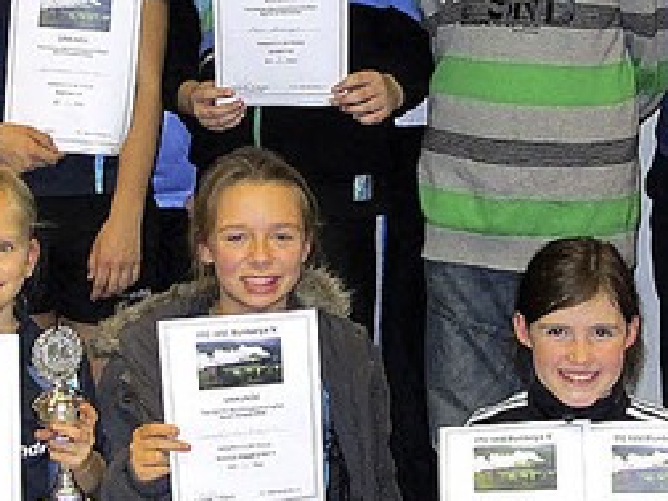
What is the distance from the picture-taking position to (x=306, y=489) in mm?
2896

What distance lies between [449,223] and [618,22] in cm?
55

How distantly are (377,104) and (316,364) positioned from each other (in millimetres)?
758

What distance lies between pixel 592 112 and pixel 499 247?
34 cm

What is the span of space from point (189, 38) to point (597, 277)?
1.12 meters

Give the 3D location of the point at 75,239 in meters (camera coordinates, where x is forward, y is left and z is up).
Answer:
(3.56, 0.55, 0.02)

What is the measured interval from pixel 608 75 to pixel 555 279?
1.97 feet

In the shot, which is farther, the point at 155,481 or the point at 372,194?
the point at 372,194

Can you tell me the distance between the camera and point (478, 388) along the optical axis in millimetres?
3528

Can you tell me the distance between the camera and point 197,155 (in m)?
3.63

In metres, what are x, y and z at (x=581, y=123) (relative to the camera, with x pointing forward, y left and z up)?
(3.36, -0.50, 0.26)

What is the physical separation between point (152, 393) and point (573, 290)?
0.76 meters

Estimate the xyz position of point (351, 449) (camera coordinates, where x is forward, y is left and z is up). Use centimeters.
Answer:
(300, -3, -35)

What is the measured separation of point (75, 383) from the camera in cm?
295

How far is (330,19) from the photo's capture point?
342 cm

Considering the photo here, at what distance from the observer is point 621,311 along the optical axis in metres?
2.94

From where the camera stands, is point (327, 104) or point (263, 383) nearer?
point (263, 383)

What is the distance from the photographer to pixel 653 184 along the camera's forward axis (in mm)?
3714

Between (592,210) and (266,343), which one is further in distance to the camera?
(592,210)

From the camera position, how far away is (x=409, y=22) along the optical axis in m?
3.52

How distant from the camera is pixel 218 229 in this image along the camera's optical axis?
300 cm
